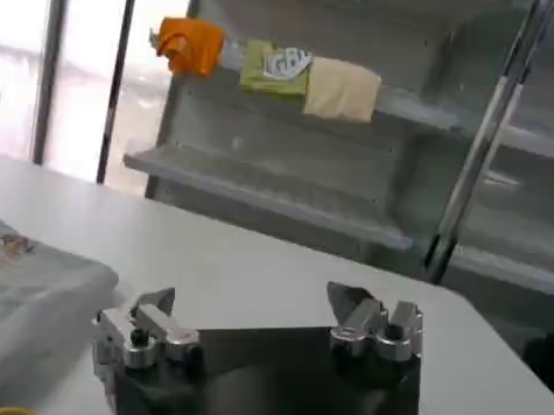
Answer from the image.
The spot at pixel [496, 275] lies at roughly 117.3 cm from the camera.
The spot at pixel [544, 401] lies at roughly 39.5 cm from the camera.
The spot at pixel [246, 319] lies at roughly 37.2 cm from the camera.
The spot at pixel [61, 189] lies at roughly 54.7 cm from the camera.
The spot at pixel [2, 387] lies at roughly 21.3 cm from the camera.
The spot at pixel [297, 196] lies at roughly 126.1 cm from the camera.
